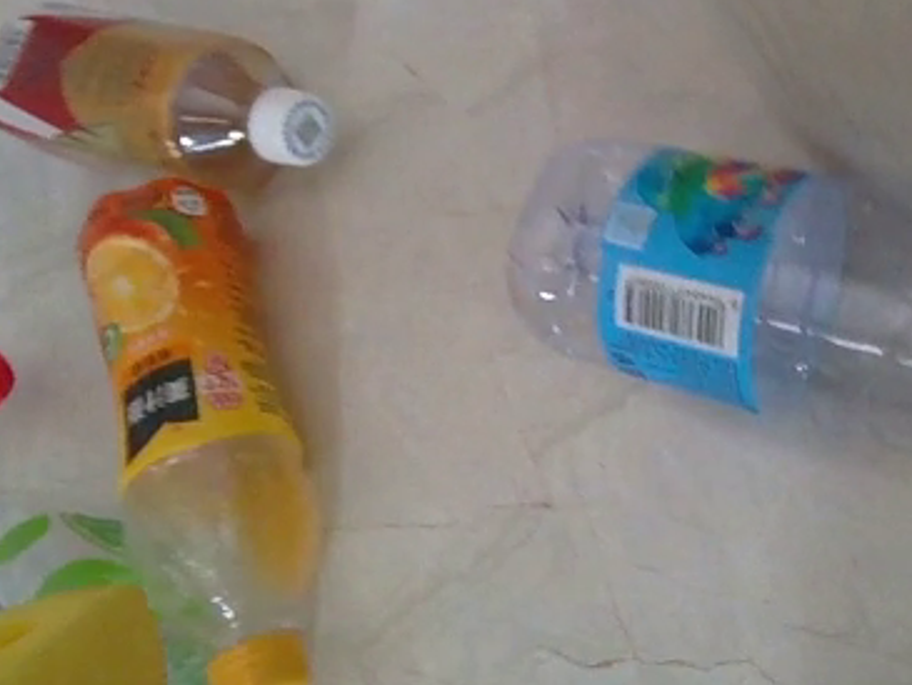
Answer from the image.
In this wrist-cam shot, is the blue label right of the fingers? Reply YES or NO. YES.
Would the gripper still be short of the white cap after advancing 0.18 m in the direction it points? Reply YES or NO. YES.
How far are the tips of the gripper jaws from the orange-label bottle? 0.281 m.
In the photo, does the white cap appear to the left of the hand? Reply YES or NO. YES.
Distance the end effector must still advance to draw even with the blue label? 0.162 m.
